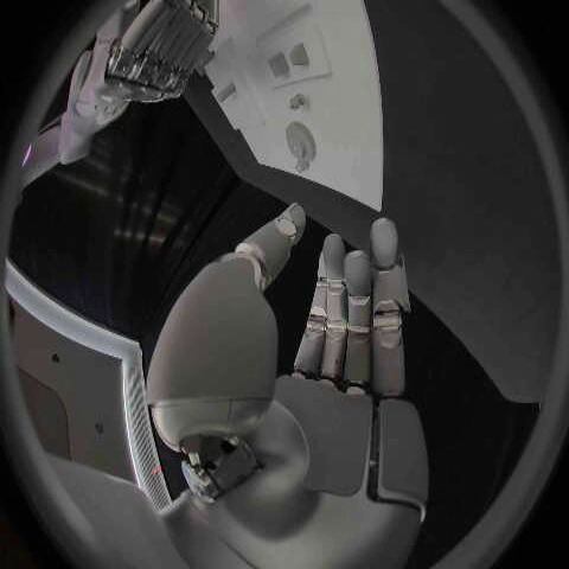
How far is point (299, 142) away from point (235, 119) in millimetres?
229

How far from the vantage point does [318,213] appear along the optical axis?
416mm

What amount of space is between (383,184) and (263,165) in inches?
15.02

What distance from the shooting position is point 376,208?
0.698 feet

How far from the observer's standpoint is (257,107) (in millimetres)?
226

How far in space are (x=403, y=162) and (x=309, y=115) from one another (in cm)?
13.1

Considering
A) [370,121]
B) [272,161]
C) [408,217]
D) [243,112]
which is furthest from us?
[272,161]

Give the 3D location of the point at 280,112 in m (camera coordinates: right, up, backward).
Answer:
(-0.011, 0.226, -0.203)

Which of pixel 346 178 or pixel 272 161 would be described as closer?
pixel 346 178

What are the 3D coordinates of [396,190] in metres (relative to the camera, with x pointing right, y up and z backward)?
(0.144, 0.101, -0.169)

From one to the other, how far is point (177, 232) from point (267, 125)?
1.082m

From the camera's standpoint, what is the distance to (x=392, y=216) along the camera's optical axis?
0.207 metres

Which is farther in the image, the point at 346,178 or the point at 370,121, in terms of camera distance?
the point at 346,178

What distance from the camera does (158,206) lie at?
2.649ft

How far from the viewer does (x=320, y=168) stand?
0.251 m

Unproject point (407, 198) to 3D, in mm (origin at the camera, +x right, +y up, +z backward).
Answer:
(156, 91, -163)

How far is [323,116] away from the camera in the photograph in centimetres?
15.9

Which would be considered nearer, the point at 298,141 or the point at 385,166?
the point at 385,166

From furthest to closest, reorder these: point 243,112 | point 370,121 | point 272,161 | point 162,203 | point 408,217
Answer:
point 162,203
point 272,161
point 243,112
point 408,217
point 370,121

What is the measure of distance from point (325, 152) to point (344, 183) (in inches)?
1.98

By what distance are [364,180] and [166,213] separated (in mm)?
1182

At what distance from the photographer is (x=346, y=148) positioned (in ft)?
0.574

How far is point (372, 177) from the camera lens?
177mm
